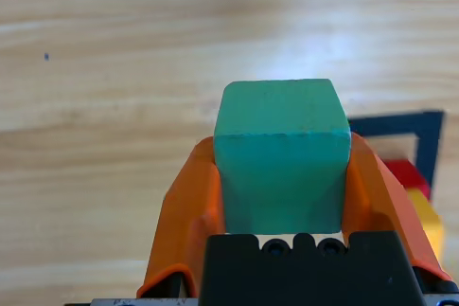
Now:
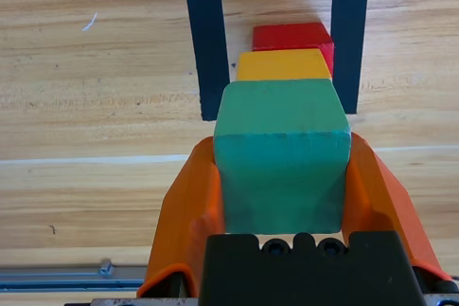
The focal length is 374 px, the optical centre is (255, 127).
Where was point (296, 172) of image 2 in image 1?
moved
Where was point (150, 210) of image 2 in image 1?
hidden
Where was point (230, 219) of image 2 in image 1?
moved
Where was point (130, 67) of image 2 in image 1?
hidden
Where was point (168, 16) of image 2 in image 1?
hidden
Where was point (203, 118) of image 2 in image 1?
hidden
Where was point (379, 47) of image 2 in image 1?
[449, 173]
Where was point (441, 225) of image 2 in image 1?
out of view
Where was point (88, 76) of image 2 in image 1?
hidden
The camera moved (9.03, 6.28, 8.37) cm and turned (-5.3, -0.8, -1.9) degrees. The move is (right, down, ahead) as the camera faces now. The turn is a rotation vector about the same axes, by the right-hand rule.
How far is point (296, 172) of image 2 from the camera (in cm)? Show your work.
Same point in image 1: it moved, so can't triangulate
Depth by eye ≈ 11.6 cm
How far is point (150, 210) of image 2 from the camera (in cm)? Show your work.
Same point in image 1: hidden, so can't triangulate
Depth by eye ≈ 29.2 cm
